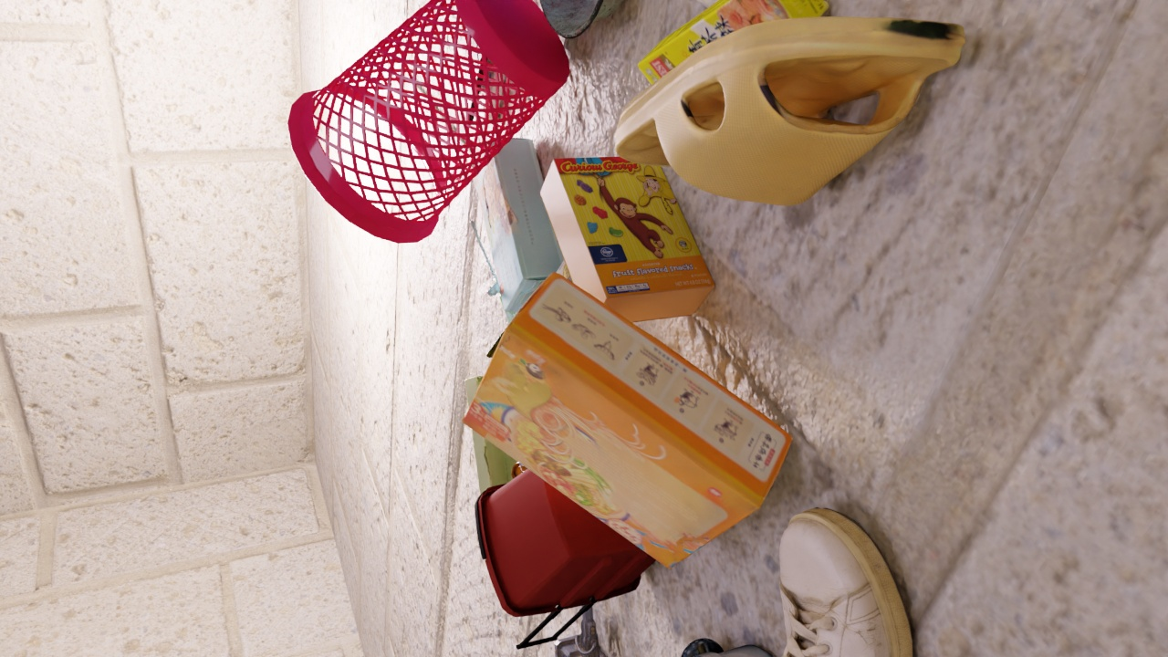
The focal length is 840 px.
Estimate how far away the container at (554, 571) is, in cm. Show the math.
Edges: (487, 488), (573, 622)
Physical size ≈ 14.2 cm
Size in pixels = √((573 − 487)² + (622 − 488)²) = 159 px
Distance from the camera = focal length × physical size / size in pixels = 840 × 14.2 / 159 = 75.0 cm
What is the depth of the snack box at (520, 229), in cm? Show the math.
Edges: (517, 138), (508, 320)
Physical size ≈ 19.1 cm
Size in pixels = √((517 − 508)² + (320 − 138)²) = 182 px
Distance from the camera = focal length × physical size / size in pixels = 840 × 19.1 / 182 = 88.2 cm
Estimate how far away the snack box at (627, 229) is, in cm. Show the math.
Edges: (585, 158), (656, 320)
Physical size ≈ 13.4 cm
Size in pixels = √((656 − 585)² + (320 − 158)²) = 177 px
Distance from the camera = focal length × physical size / size in pixels = 840 × 13.4 / 177 = 63.6 cm
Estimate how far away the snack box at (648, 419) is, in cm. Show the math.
Edges: (500, 335), (754, 512)
Physical size ≈ 22.0 cm
Size in pixels = √((754 − 500)² + (512 − 335)²) = 310 px
Distance from the camera = focal length × physical size / size in pixels = 840 × 22.0 / 310 = 59.6 cm
